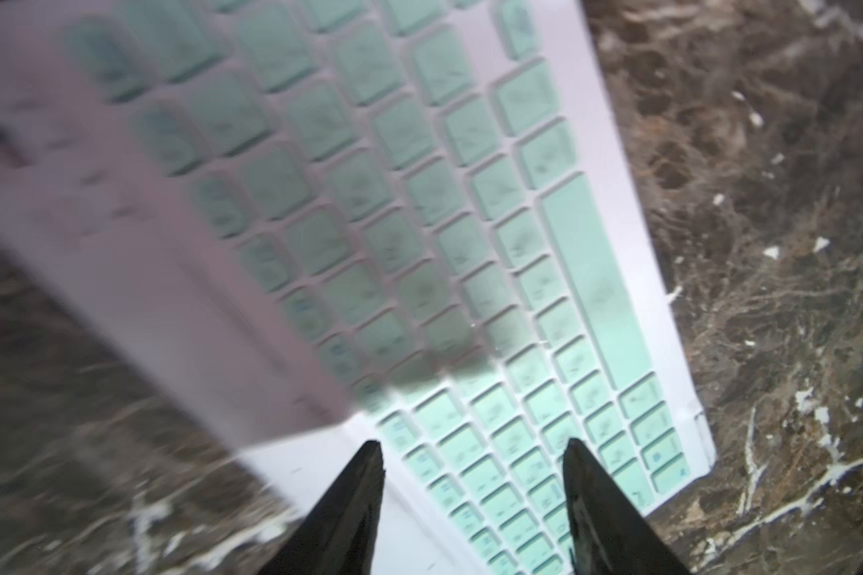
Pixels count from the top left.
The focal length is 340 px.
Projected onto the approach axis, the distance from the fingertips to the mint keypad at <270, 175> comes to 3 centimeters.
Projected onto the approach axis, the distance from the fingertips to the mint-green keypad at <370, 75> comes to 4 centimeters.
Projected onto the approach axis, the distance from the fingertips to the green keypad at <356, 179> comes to 4 centimeters.
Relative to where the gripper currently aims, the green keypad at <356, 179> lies 3 centimeters left and 7 centimeters up.
